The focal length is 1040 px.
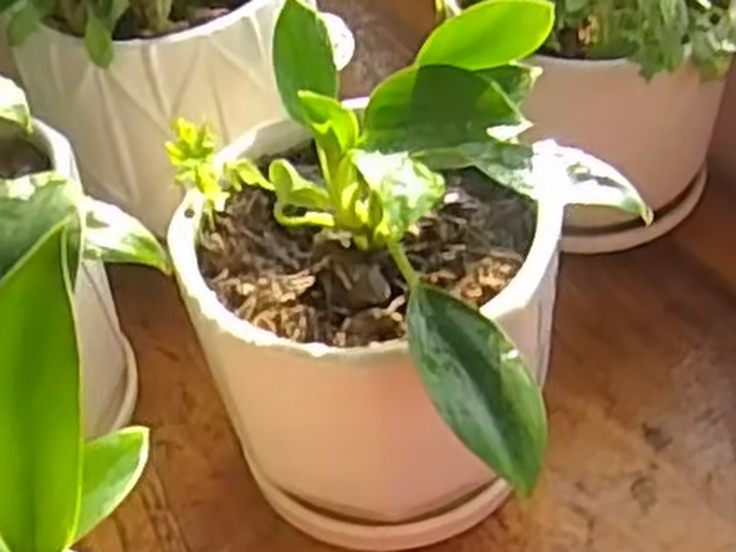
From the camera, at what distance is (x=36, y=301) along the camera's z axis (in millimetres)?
183

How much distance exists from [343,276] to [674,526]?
0.559 feet

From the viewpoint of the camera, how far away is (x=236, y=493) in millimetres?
445

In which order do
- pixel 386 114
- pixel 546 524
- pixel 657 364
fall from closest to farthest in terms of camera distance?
pixel 386 114, pixel 546 524, pixel 657 364

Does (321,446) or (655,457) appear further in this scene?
(655,457)

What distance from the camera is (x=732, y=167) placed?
0.53m

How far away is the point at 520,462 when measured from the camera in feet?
0.97

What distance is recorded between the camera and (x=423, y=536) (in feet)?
1.35

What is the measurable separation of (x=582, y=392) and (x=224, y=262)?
7.02 inches

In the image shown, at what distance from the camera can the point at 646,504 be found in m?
0.42

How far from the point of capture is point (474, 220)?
384 mm

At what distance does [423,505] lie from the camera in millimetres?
404

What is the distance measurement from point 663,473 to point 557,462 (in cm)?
4.4

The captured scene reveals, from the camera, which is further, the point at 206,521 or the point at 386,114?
the point at 206,521

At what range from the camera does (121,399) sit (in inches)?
18.51

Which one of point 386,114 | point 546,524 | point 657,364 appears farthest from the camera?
point 657,364

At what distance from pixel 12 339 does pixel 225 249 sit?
19.6 centimetres

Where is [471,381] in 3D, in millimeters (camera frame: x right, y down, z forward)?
(30, 31, 303)

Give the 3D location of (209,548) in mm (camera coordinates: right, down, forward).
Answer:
(-63, 109, 428)

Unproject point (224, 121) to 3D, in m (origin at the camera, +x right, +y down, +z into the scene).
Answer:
(-0.063, -0.068, 0.465)

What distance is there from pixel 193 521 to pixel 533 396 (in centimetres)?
19.1

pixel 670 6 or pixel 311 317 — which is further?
pixel 670 6

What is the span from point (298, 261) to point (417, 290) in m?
0.08
